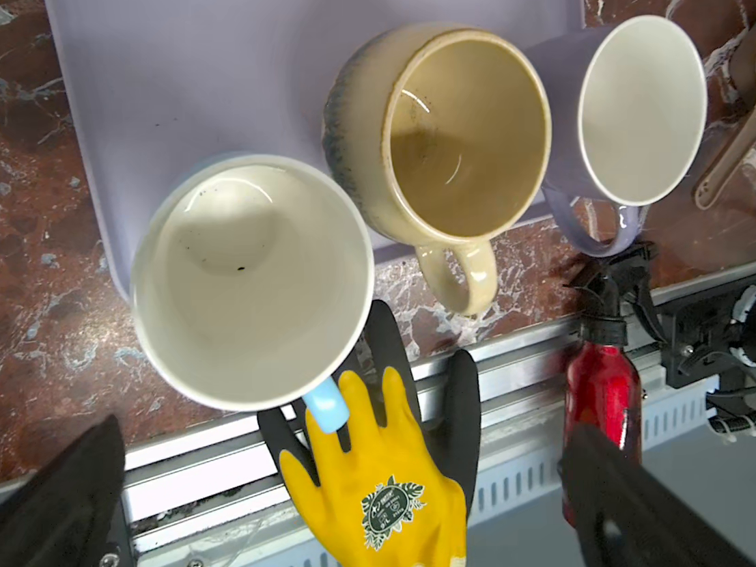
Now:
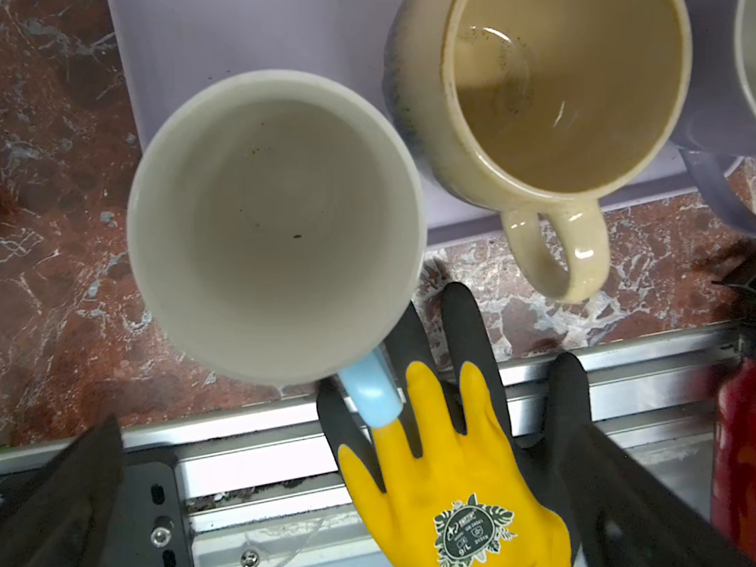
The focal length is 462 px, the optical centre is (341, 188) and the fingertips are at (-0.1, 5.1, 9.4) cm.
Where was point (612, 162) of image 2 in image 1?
[499, 210]
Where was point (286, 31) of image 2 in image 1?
[232, 87]
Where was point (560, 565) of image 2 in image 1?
[459, 522]
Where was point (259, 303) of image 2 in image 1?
[228, 338]
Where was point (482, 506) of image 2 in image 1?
[399, 484]
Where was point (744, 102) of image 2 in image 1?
[583, 164]
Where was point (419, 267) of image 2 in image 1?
[367, 304]
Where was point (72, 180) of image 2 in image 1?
[9, 224]
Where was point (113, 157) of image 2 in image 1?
[55, 200]
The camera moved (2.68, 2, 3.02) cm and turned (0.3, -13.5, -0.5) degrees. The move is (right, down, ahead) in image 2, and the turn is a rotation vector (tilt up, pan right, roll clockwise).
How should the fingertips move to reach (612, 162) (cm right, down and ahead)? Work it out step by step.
In image 1: (499, 210)
Lens distortion: small
Corrected for the turn = (499, 210) rotated by (-0.3, 13.5, 0.5) degrees = (634, 217)
Disparity in y = 217 − 162 = 55 px
Pixels from centre = 217 − 188 = 29 px
Depth = (focal length × move down − pixels from centre × move ahead) ÷ disparity = (462 × 2 − 29 × 3.02) ÷ 55 = (924 − 87.58) ÷ 55 = 836.42 ÷ 55 = 15.2 cm
Right of the camera = (x − centre x) × depth ÷ focal length = (612 − 341) × 15.2 ÷ 462 = 8.9 cm
Down from the camera = (y − centre y) × depth ÷ focal length = (162 − 188) × 15.2 ÷ 462 = -0.9 cm
From the fingertips = (right, down, depth) − fingertips = (8.9, -0.9, 15.2) − (-0.1, 5.1, 9.4) = (9.0, -6.0, 5.8) cm
If I closed now, would that point be between the fingertips? no
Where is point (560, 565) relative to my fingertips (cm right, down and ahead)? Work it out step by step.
In image 1: (459, 522)
Lens distortion: small
Corrected for the turn = (459, 522) rotated by (-0.3, 13.5, 0.5) degrees = (582, 559)
Disparity in x = 582 − 560 = 22 px
Pixels from centre = 582 − 341 = 241 px
Depth = (focal length × move right − pixels from centre × move ahead) ÷ disparity = (462 × 2.68 − 241 × 3.02) ÷ 22 = (1238.16 − 727.82) ÷ 22 = 510.34 ÷ 22 = 23.2 cm
Right of the camera ≈ 11.1 cm
Down from the camera ≈ 17.7 cm
From the fingertips = (right, down, depth) − fingertips = (11.1, 17.7, 23.2) − (-0.1, 5.1, 9.4) = (11.2, 12.6, 13.8) cm
If I closed now, would that point be between the fingertips? no
